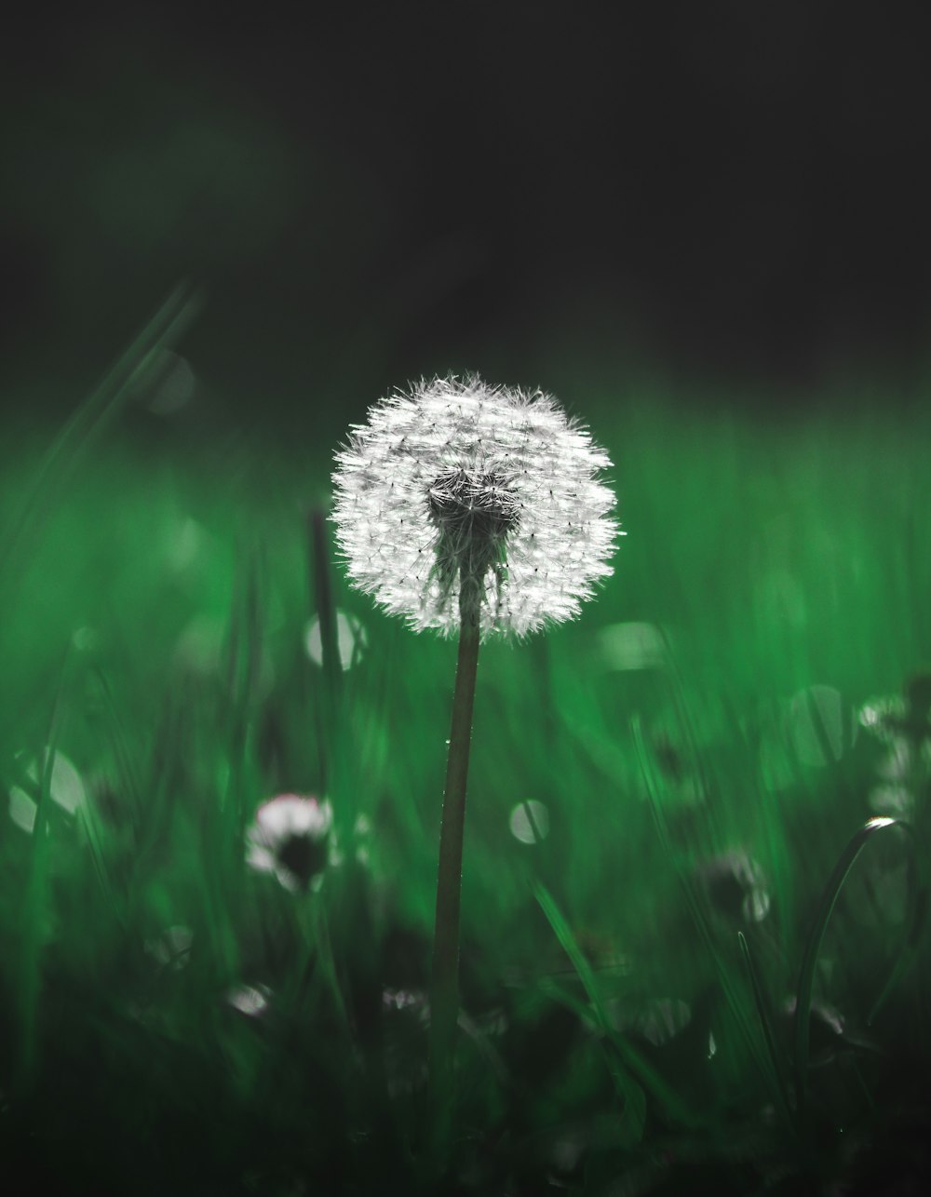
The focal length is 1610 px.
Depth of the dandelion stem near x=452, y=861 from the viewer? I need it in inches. 9.8 in
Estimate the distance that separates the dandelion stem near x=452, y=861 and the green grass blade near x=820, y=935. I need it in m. 0.061 m
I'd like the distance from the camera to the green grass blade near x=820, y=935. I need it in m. 0.257 m
